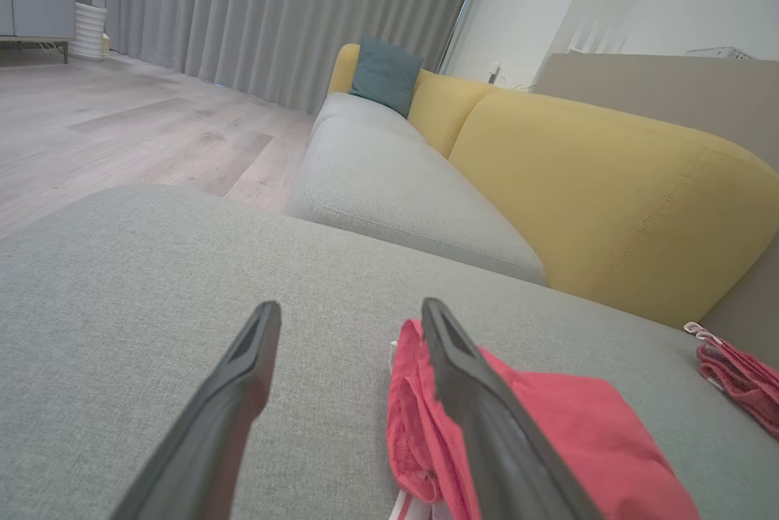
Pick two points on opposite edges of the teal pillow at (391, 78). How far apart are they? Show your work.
Physical span ~ 43.2 cm
Edges: (357, 65), (413, 86)
Span in pixels = sqrt((413 - 357)**2 + (86 - 65)**2) = 60 px
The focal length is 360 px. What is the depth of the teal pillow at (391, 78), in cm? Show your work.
Depth = focal length * physical span / span in pixels = 360 * 43.2 / 60 = 259.2 cm
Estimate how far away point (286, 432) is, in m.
0.217
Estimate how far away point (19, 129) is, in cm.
130.4
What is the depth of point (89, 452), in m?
0.178
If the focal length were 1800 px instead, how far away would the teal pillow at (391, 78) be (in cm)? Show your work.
Depth = focal length * physical span / span in pixels = 1800 * 43.2 / 60 = 1296.0 cm
